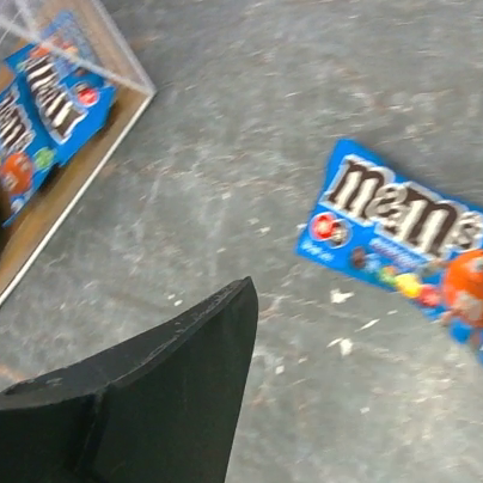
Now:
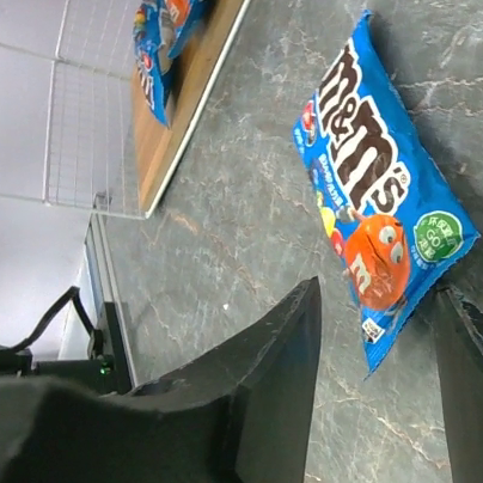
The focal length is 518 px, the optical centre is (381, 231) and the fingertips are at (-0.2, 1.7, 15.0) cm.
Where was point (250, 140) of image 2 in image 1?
[100, 305]
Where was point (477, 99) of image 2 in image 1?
[310, 314]
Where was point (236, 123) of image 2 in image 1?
[80, 286]
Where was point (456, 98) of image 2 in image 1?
[295, 310]
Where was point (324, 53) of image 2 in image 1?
[182, 248]
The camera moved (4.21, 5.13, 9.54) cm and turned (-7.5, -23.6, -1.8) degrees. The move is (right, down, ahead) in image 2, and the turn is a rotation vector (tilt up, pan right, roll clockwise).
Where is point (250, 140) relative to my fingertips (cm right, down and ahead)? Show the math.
Same point in image 1: (100, 305)
Lens distortion: small
Without the rotation = (100, 305) rotated by (7.5, 23.6, 1.8) degrees = (337, 227)
Shift in x = 337 - 250 = 87 px
Pixels from centre = 337 - 381 = -44 px
Depth = (focal length * move right - pixels from centre * move ahead) / shift = (518 * 4.21 - (-44) * 9.54) / 87 = (2180.78 - (-419.76)) / 87 = 2600.54 / 87 = 29.9 cm
Right of the camera = (x - centre x) * depth / focal length = (250 - 381) * 29.9 / 518 = -7.6 cm
Down from the camera = (y - centre y) * depth / focal length = (140 - 231) * 29.9 / 518 = -5.3 cm
Offset = (right, down, depth) - fingertips = (-7.6, -5.3, 29.9) - (-0.2, 1.7, 15.0) = (-7.4, -7.0, 14.9) cm
If I closed now, would that point be between the fingertips? no
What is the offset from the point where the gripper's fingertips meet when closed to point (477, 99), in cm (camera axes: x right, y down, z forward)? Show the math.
Same point in image 1: (310, 314)
Lens distortion: small
Without the rotation = (310, 314) rotated by (7.5, 23.6, 1.8) degrees = (526, 247)
Shift in y = 247 - 99 = 148 px
Pixels from centre = 247 - 231 = 16 px
Depth = (focal length * move down - pixels from centre * move ahead) / shift = (518 * 5.13 - 16 * 9.54) / 148 = (2657.34 - 152.64) / 148 = 2504.7 / 148 = 16.9 cm
Right of the camera = (x - centre x) * depth / focal length = (477 - 381) * 16.9 / 518 = 3.1 cm
Down from the camera = (y - centre y) * depth / focal length = (99 - 231) * 16.9 / 518 = -4.3 cm
Offset = (right, down, depth) - fingertips = (3.1, -4.3, 16.9) - (-0.2, 1.7, 15.0) = (3.3, -6.0, 1.9) cm
If I closed now, would that point be between the fingertips? no
